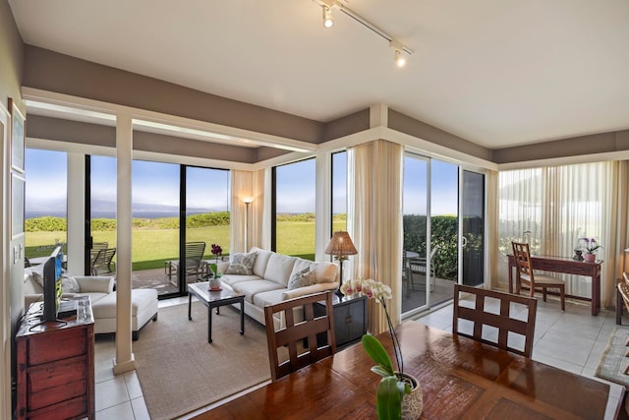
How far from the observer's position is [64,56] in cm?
242

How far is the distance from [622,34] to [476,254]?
4205mm

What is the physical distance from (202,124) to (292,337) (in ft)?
8.20

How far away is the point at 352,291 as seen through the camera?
293 cm

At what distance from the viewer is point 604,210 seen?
15.0ft

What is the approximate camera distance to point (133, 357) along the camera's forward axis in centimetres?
277

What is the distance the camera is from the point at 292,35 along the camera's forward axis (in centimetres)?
214

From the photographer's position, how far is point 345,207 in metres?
4.02

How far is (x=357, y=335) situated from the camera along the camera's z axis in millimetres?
3156

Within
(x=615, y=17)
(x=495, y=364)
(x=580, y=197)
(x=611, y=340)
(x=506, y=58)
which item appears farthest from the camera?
(x=580, y=197)

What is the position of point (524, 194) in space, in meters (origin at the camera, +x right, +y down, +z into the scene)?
(3.96, -0.30, 5.44)

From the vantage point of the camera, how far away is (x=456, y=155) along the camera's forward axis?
4.59 m

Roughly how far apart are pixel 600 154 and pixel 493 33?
3.96 m

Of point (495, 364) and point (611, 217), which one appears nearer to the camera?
point (495, 364)

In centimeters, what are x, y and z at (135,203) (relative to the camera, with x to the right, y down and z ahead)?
(-303, -12, 487)

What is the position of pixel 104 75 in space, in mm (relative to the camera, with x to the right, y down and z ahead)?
(-1882, -1208, 2584)

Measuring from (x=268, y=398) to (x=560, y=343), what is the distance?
378 centimetres

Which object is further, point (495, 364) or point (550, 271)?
point (550, 271)

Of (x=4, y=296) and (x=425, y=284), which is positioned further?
(x=425, y=284)

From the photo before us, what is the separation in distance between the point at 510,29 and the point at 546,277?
171 inches

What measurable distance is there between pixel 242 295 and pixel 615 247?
567cm

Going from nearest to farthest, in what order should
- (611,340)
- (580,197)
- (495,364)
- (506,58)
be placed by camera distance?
1. (495,364)
2. (506,58)
3. (611,340)
4. (580,197)

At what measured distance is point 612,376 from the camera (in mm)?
2652
